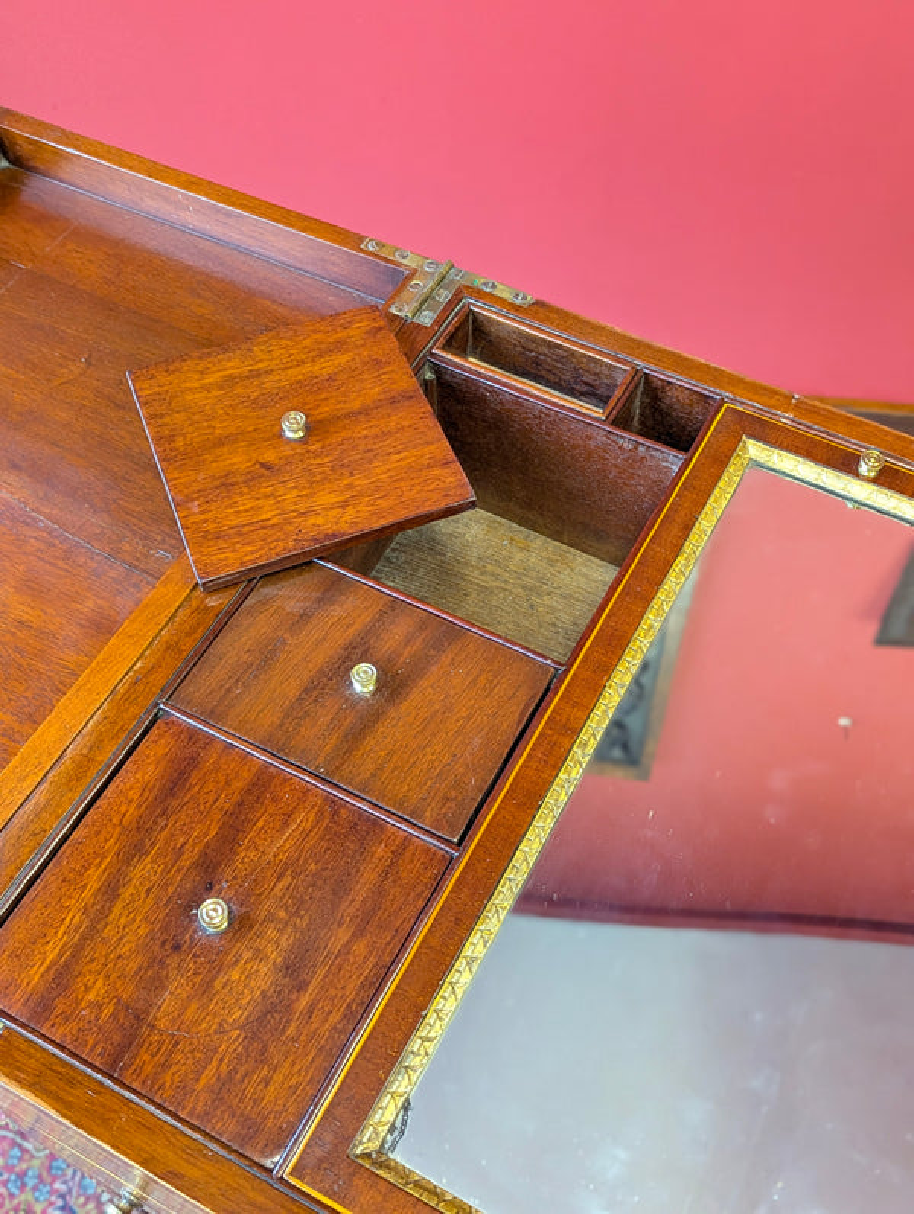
From the metal hinge plate at column 434, row 284, how far is the square wooden panel at column 383, row 728?
0.225 m.
Which is physically bigger? the metal hinge plate at column 434, row 284 or the square wooden panel at column 383, row 728
The square wooden panel.
Estimate how far from the lens the metal hinge plate at column 434, row 284 is.
0.802 m.
